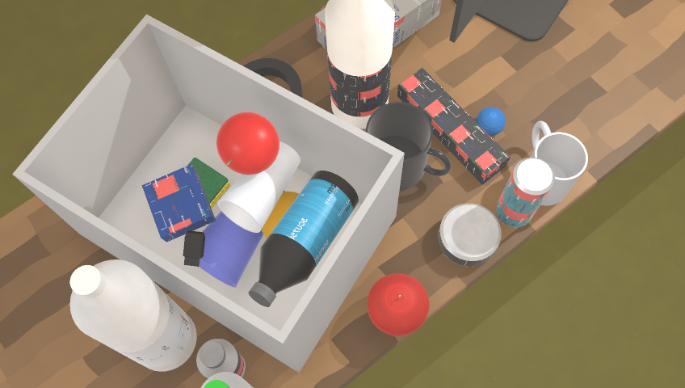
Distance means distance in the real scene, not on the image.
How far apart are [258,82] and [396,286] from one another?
1.029ft

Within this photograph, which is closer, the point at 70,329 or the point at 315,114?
the point at 315,114

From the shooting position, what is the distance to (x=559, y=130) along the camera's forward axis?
1101mm

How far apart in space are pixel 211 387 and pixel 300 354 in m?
0.150

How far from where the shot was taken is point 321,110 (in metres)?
0.875

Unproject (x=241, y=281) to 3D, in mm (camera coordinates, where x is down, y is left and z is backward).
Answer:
(123, 142, -1022)

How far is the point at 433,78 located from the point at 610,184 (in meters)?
0.819

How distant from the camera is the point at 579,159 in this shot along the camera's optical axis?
3.298 feet

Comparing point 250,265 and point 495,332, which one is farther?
point 495,332

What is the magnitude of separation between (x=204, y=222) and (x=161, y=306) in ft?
0.583

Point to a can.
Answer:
(525,191)

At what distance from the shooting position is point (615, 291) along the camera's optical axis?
5.365 feet

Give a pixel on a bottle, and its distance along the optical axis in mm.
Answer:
[220, 358], 880 mm

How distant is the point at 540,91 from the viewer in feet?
3.696

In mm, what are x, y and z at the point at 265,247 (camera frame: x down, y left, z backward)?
(63, 91, -858)

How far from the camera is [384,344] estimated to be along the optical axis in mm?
988

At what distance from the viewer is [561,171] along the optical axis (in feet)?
3.517

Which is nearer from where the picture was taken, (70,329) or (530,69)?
(70,329)

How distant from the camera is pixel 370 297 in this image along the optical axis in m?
0.956
